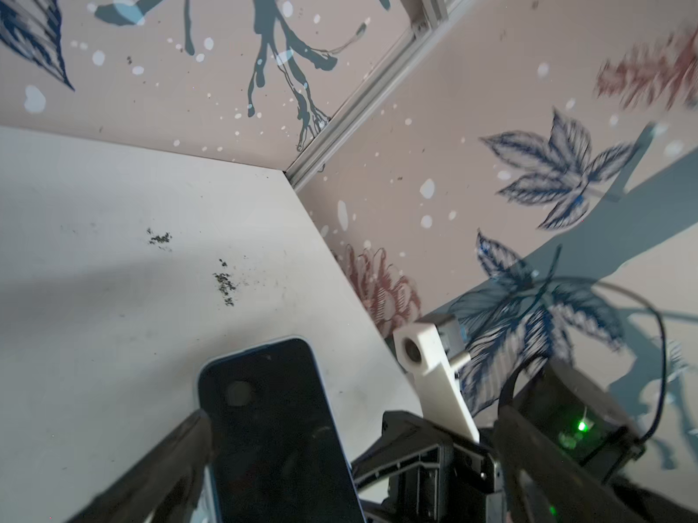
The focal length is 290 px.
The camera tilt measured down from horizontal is 27°.
